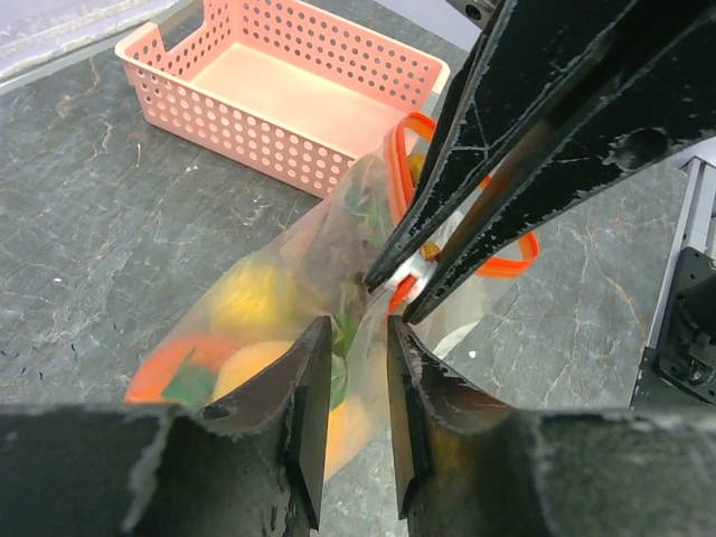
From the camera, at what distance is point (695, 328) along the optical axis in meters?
0.46

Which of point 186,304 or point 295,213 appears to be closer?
point 186,304

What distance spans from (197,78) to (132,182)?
0.18 meters

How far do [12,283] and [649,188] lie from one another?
2.400 feet

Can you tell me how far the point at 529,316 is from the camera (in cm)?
44.0

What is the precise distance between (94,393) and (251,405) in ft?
1.03

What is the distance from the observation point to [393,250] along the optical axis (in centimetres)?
12.1

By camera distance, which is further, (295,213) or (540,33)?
(295,213)

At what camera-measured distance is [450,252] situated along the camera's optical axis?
115mm

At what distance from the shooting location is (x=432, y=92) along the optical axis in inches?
18.61

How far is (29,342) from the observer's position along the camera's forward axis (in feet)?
1.09

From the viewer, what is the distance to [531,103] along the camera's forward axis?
0.09 metres

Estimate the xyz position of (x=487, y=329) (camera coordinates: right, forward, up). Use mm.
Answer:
(118, 422, -60)

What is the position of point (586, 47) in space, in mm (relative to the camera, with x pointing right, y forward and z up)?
(39, 76, 39)

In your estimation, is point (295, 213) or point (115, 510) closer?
point (115, 510)

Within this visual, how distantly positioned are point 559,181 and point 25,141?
0.52 meters

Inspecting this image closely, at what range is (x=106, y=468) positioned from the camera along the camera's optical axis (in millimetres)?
31

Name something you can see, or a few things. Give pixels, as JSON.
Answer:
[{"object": "yellow lemon", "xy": [248, 297]}]
